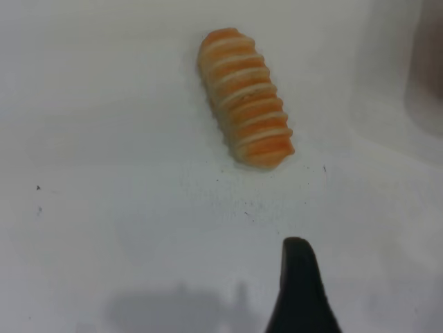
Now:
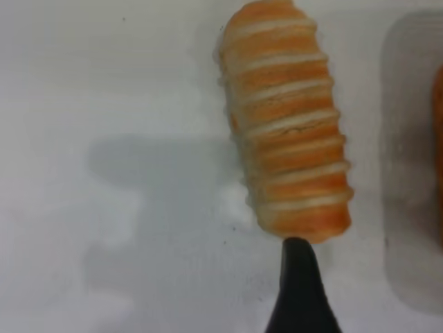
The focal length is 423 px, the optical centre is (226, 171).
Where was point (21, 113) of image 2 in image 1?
[79, 115]
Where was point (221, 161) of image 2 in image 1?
[207, 131]
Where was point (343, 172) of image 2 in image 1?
[283, 118]
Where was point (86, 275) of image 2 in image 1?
[129, 208]
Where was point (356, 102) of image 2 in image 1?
[289, 86]
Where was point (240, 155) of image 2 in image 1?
[219, 125]
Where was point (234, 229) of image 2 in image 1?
[222, 171]
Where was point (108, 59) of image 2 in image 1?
[129, 79]
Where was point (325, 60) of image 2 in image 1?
[261, 58]
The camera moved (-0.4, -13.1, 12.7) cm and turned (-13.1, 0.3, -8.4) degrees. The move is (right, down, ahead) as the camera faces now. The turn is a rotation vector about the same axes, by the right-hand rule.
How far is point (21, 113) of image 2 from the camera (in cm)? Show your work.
Same point in image 1: (79, 115)
Lens distortion: small
Without the rotation = (79, 115) rotated by (13.1, -0.3, 8.4) degrees = (85, -11)
Disparity in y = -11 - 113 = -124 px
Pixels from centre = -11 - 171 = -182 px
Depth = (focal length × move down - pixels from centre × move ahead) / disparity = (423 × (-13.1) - (-182) × 12.7) / (-124) = (-5541.3 - (-2311.4)) / (-124) = -3229.9 / (-124) = 26.0 cm
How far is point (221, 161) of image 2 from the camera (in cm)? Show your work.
Same point in image 1: (207, 131)
Lens distortion: small
Without the rotation = (207, 131) rotated by (13.1, -0.3, 8.4) degrees = (217, 27)
Disparity in y = 27 - 161 = -134 px
Pixels from centre = 27 - 171 = -144 px
Depth = (focal length × move down - pixels from centre × move ahead) / disparity = (423 × (-13.1) - (-144) × 12.7) / (-134) = (-5541.3 - (-1828.8)) / (-134) = -3712.5 / (-134) = 27.7 cm
